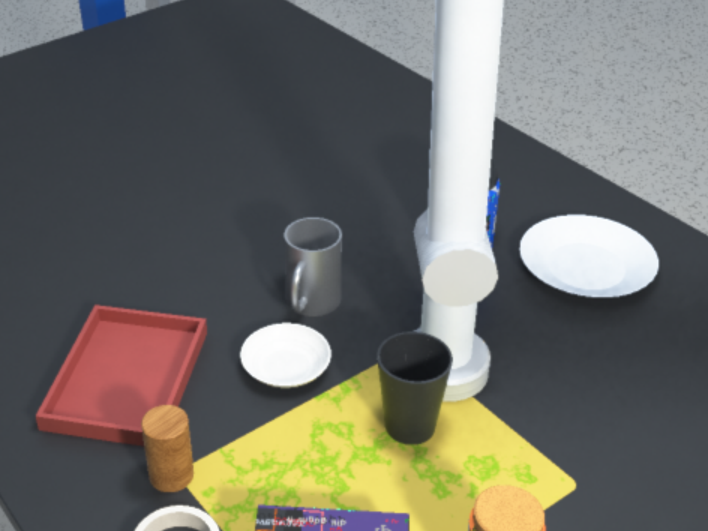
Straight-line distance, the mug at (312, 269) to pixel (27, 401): 39 cm.
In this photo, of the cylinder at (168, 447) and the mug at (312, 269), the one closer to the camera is the cylinder.
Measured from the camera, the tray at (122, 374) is 130 cm away.
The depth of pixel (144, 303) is 141 cm.
